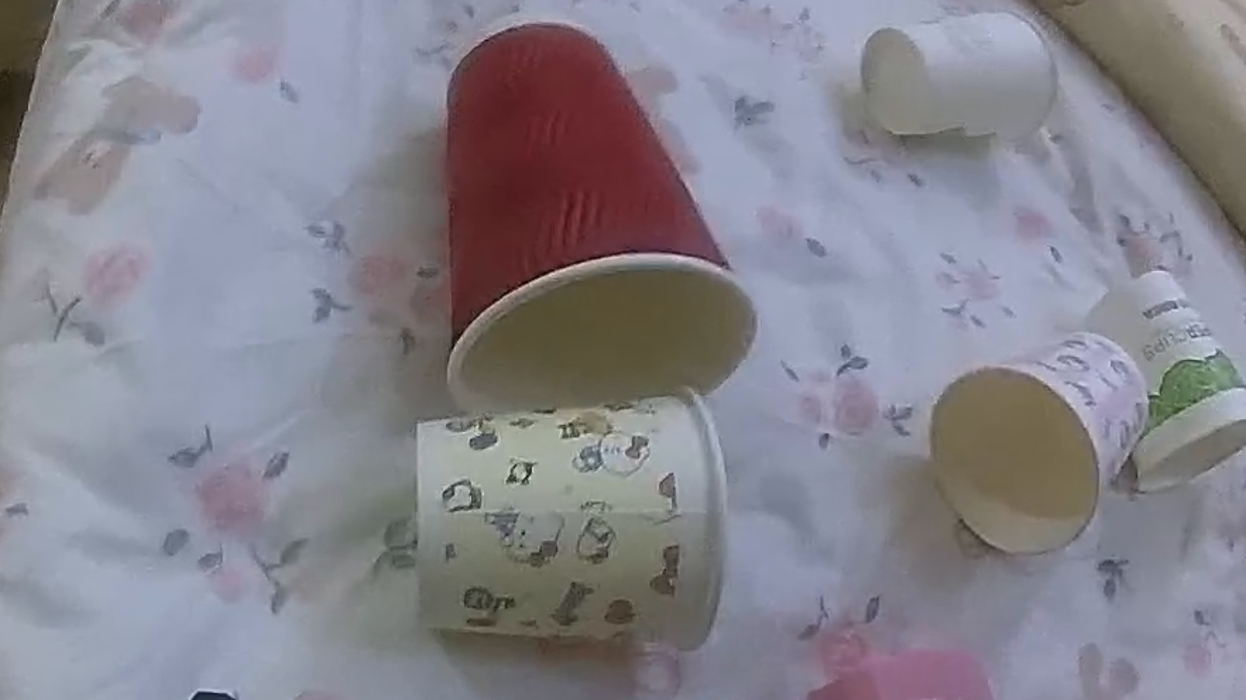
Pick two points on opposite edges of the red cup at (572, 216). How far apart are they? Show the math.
Physical size ≈ 6.8 cm
Edges: (449, 217), (700, 215)
Size in pixels = √((700 − 449)² + (217 − 215)²) = 251 px
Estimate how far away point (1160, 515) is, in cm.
32.5
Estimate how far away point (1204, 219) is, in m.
0.401
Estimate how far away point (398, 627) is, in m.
0.231
